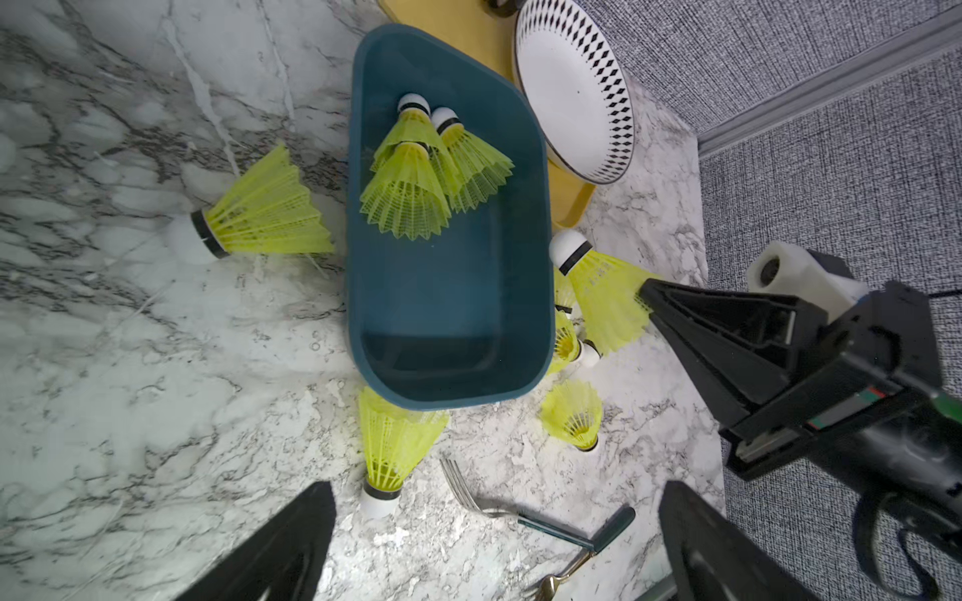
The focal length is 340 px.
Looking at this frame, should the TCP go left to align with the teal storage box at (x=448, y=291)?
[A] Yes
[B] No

[A] Yes

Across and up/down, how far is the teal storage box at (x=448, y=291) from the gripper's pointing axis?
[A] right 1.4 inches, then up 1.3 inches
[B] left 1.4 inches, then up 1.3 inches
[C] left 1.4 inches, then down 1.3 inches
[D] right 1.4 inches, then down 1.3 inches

[C] left 1.4 inches, then down 1.3 inches

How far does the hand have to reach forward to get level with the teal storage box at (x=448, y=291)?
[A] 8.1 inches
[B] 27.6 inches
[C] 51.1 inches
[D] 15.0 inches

[A] 8.1 inches

